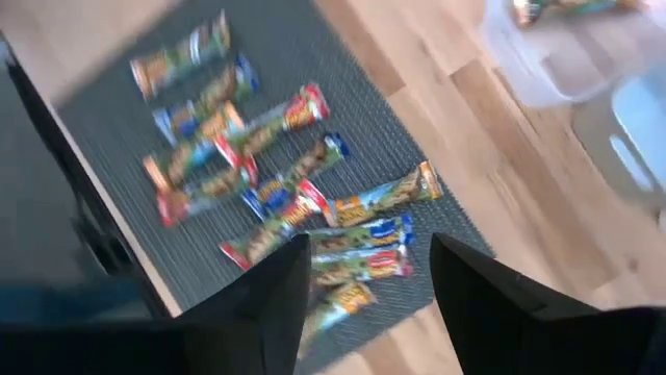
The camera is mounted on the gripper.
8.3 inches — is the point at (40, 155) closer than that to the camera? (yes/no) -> No
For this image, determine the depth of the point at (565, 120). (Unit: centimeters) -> 38.2 centimeters
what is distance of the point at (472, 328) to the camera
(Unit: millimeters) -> 77 millimeters
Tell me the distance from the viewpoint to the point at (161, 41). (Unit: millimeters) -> 430 millimeters
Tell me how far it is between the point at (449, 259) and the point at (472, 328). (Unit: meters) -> 0.018 meters
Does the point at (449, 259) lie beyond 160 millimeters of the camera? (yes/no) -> No
